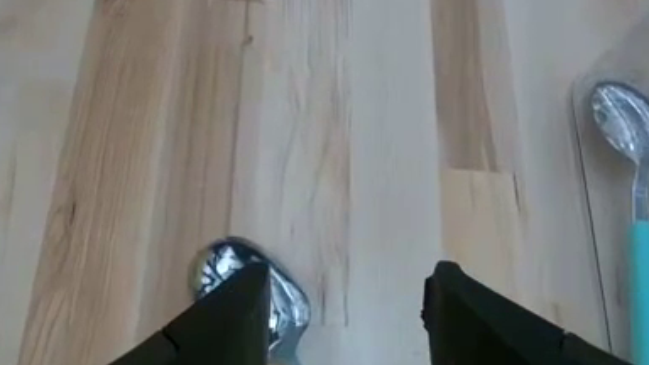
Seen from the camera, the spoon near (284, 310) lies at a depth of 21.8 cm.
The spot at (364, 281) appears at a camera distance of 24.1 cm.
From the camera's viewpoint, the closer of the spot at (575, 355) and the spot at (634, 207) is the spot at (575, 355).
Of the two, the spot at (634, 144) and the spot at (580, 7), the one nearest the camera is the spot at (634, 144).
